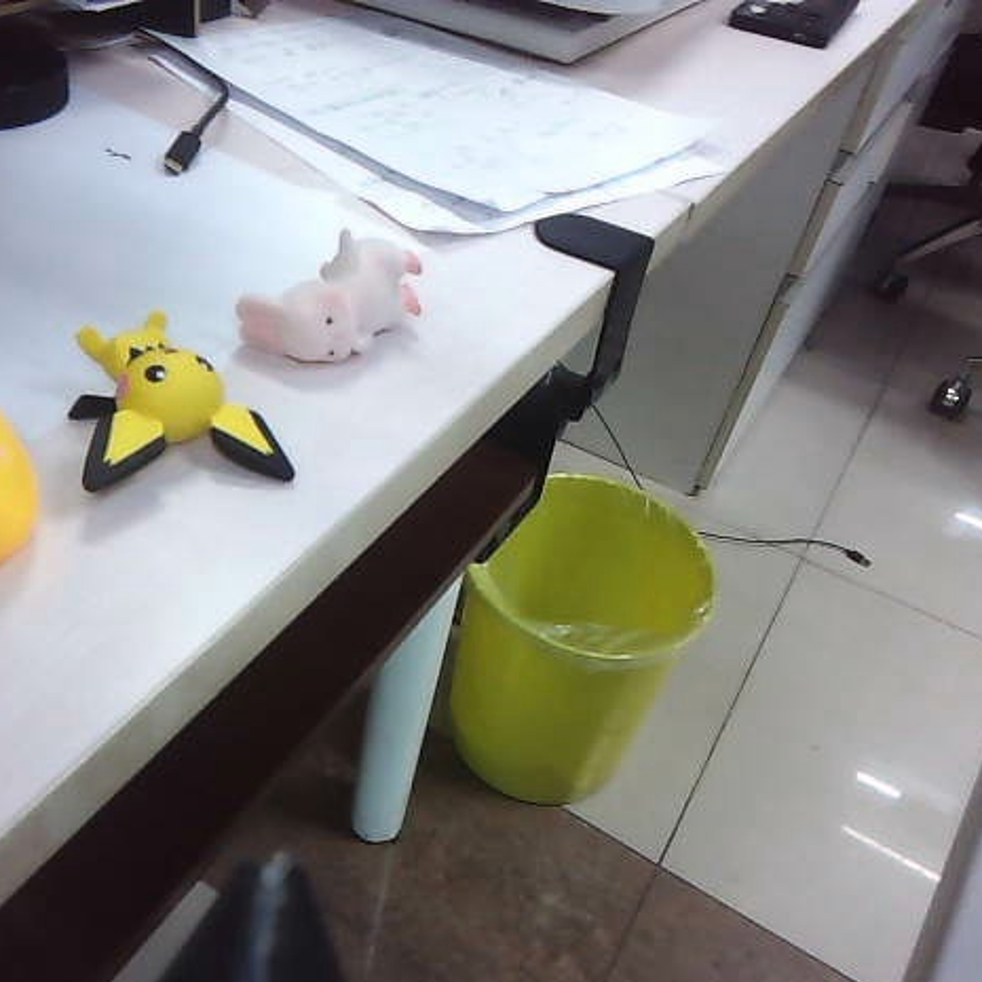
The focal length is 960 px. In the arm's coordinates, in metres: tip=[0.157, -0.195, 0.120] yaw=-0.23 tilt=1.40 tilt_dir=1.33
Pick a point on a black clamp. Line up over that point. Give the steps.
Black clamp: at (605, 243)
Going straight down, the gripper lands: below the picture
Error right in the picture ≈ 0.122 m
Error up in the picture ≈ 0.377 m
Picture right, in the arm's axes = (cos(yaw), sin(yaw)) = (cos(-0.23), sin(-0.23)) = (0.974, -0.228)
Picture up, in the arm's axes = (-sin(yaw), cos(yaw)) = (0.228, 0.974)
Move = error right * picture right + error up * picture up = 0.122 * (0.974, -0.228) + 0.377 * (0.228, 0.974) = (0.205, 0.339) m
Goal = tip + move = (0.157, -0.195) + (0.205, 0.339) = (0.362, 0.144) m
Distance to move = sqrt(0.205^2 + 0.339^2) = 0.396 m
Lined up before the move (within 0.02 m)? 0.396 >= 0.02, so no
